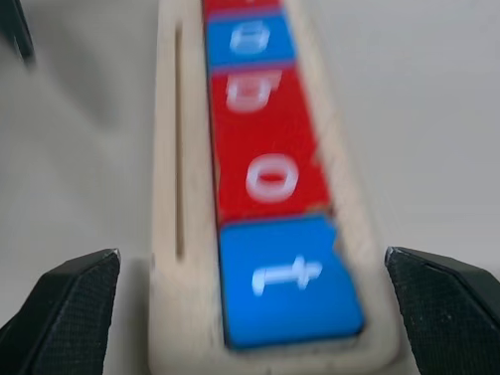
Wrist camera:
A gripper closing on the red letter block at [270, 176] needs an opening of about 1.2 inches.
